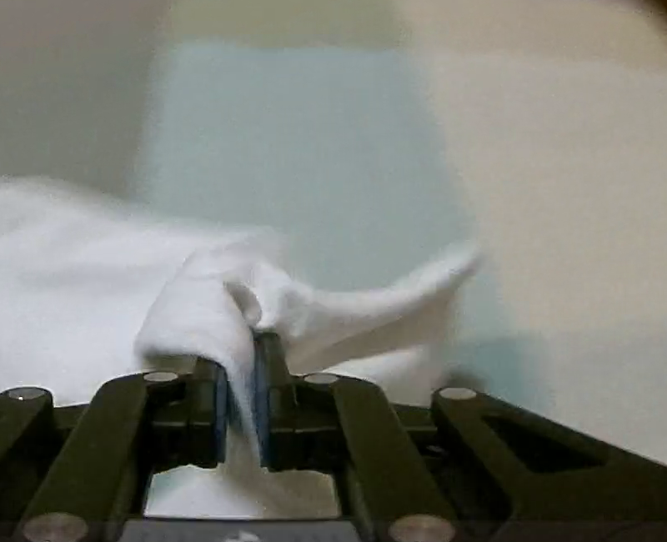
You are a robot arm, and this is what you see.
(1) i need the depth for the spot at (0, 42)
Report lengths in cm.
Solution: ~36.5 cm
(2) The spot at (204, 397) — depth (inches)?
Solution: ~3.8 in
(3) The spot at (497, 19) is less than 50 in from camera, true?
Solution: yes
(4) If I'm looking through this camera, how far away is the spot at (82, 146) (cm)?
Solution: ~31.2 cm
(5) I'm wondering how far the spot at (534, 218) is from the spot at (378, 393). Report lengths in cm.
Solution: ~25.6 cm
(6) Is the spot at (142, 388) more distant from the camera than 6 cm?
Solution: yes
